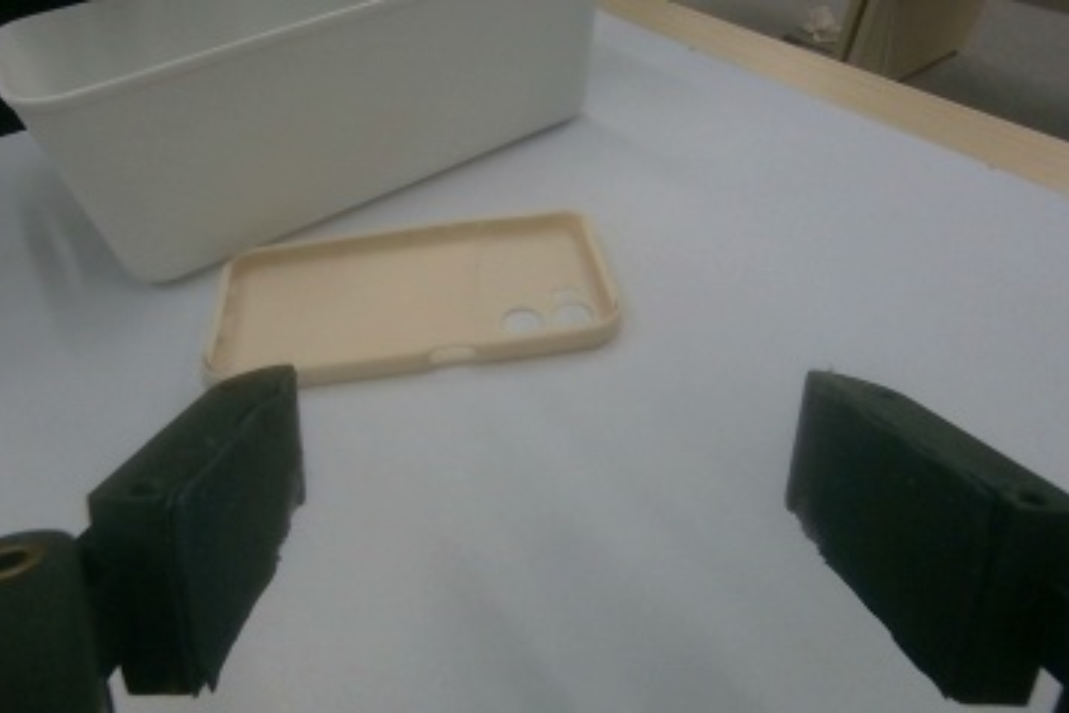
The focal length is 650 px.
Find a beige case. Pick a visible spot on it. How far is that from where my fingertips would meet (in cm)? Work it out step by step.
Where the fingertips would meet: pixel (537, 394), depth: about 11.2 cm
Beige case: pixel (414, 298), depth: about 28.1 cm
Forward = object depth - fingertip depth = 28.1 - 11.2 = 16.9 cm
Right of the fingertips: about -4.0 cm
Down from the fingertips: about -3.2 cm
Straight-line distance = sqrt(forward^2 + right^2 + down^2) = sqrt(16.9^2 + (-4.0)^2 + (-3.2)^2) = 17.7 cm
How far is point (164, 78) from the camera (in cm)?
24.0
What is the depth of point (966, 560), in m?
0.067
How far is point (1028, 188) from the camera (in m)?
0.311
